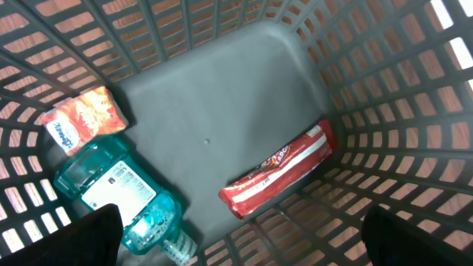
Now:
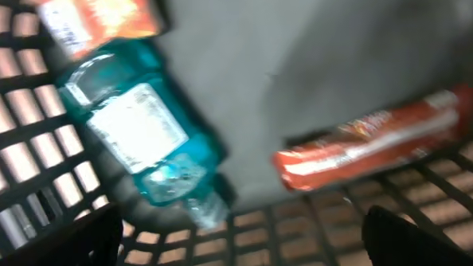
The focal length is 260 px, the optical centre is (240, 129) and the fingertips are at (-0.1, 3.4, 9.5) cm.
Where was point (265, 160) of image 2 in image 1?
[217, 200]
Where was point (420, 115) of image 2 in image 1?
[305, 143]
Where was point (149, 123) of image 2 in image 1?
[126, 188]
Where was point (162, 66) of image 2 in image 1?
[130, 149]
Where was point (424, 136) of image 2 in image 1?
[313, 155]
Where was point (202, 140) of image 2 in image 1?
[167, 194]
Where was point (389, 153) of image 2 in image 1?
[296, 171]
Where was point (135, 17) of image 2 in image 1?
[110, 120]
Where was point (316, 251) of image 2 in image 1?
[269, 256]
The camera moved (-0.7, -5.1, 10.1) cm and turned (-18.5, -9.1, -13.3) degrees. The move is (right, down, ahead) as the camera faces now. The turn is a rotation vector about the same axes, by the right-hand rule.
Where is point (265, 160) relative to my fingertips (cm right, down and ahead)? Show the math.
Same point in image 1: (217, 200)
Lens distortion: small
Without the rotation = (217, 200) rotated by (18.5, 9.1, 13.3) degrees = (253, 113)
Disparity in y = 113 − 160 = -47 px
Pixels from centre = 113 − 129 = -16 px
Depth = (focal length × move down − pixels from centre × move ahead) ÷ disparity = (260 × (-5.1) − (-16) × 10.1) ÷ (-47) = (-1326 − (-161.6)) ÷ (-47) = -1164.4 ÷ (-47) = 24.8 cm
Right of the camera = (x − centre x) × depth ÷ focal length = (265 − 240) × 24.8 ÷ 260 = 2.4 cm
Down from the camera = (y − centre y) × depth ÷ focal length = (160 − 129) × 24.8 ÷ 260 = 3.0 cm
From the fingertips = (right, down, depth) − fingertips = (2.4, 3.0, 24.8) − (-0.1, 3.4, 9.5) = (2.5, -0.4, 15.3) cm
If I closed now, would that point be between the fingertips? no
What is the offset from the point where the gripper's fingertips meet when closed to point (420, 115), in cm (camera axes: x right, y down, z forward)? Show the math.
Same point in image 1: (305, 143)
Lens distortion: small
Without the rotation = (305, 143) rotated by (18.5, 9.1, 13.3) degrees = (358, 78)
Disparity in x = 358 − 420 = -62 px
Pixels from centre = 358 − 240 = 118 px
Depth = (focal length × move right − pixels from centre × move ahead) ÷ disparity = (260 × (-0.7) − 118 × 10.1) ÷ (-62) = (-182 − 1191.8) ÷ (-62) = -1373.8 ÷ (-62) = 22.2 cm
Right of the camera ≈ 15.6 cm
Down from the camera ≈ -1.2 cm
From the fingertips = (right, down, depth) − fingertips = (15.6, -1.2, 22.2) − (-0.1, 3.4, 9.5) = (15.7, -4.6, 12.7) cm
If I closed now, would that point be between the fingertips? no
